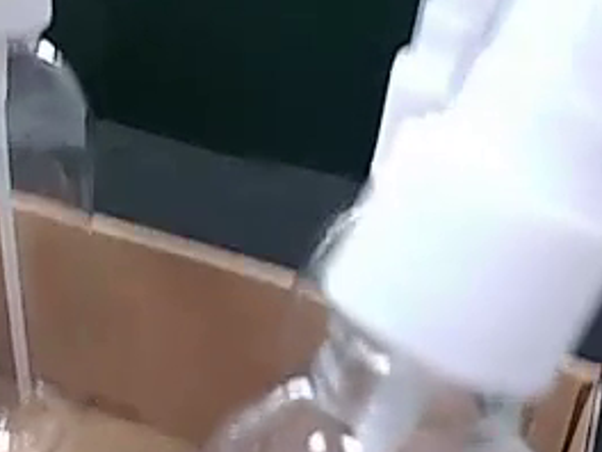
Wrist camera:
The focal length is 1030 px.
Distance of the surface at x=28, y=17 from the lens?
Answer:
19.7 cm.
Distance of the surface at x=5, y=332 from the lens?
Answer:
24.7 cm.
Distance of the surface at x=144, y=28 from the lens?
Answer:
65.6 cm.
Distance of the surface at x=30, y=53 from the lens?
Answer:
20.4 cm.
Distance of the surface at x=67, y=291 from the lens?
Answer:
24.5 cm.
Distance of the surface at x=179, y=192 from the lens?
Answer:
37.7 cm.
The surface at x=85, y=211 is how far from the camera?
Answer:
23.0 cm.
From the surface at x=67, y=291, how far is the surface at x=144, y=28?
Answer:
43.6 cm.
